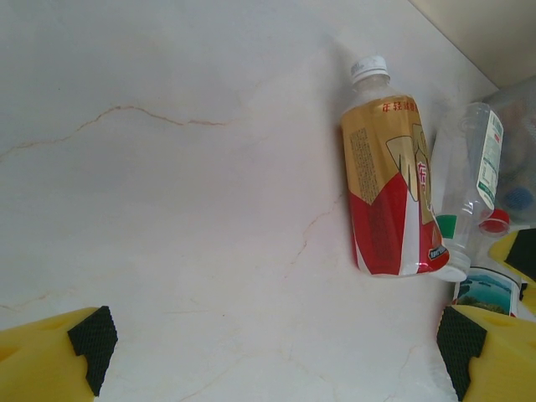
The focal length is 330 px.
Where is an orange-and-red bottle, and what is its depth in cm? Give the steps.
Pixel: (389, 193)
Edge pixels: (373, 57), (405, 276)
Apparent size = √((405 - 373)² + (276 - 57)²) = 221 px
Real size ≈ 18.1 cm
Depth = focal length × real size / apparent size = 330 × 18.1 / 221 = 27.0 cm
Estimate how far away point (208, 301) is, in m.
0.198
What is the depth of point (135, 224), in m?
0.180
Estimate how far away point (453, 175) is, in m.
0.353
